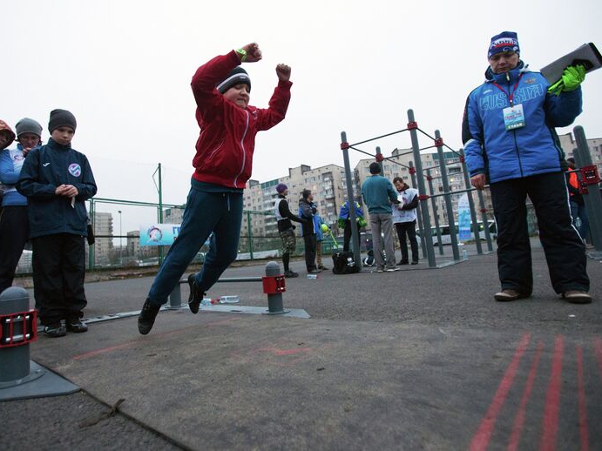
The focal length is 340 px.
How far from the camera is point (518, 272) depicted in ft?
7.41

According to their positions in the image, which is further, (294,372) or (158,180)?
(158,180)

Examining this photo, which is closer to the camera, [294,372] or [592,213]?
[294,372]

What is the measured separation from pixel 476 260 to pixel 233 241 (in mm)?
5390

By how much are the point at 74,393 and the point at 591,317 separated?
87.3 inches

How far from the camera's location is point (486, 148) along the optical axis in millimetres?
2467

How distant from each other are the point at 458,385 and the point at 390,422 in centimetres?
29

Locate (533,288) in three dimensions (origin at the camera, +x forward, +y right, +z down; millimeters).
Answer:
(2592, 1819, 495)

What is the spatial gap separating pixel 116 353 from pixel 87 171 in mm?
1686

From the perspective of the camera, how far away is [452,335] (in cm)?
143

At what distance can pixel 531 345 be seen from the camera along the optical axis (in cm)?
123

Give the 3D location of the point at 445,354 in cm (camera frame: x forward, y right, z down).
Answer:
(120, 52, 47)

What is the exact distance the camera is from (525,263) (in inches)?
89.6

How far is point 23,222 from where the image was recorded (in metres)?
2.72

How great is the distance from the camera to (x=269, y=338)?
1.70m

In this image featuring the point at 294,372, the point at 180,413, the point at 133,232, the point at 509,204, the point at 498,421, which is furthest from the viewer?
the point at 133,232

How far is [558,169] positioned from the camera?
218 cm

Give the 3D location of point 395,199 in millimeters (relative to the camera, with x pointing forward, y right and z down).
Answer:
(5553, 1559, -424)

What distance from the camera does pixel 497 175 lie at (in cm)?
235

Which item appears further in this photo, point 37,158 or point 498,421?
point 37,158

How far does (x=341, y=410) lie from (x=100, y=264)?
10.8 metres

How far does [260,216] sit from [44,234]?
13.2 meters

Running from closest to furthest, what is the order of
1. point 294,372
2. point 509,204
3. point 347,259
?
point 294,372 < point 509,204 < point 347,259
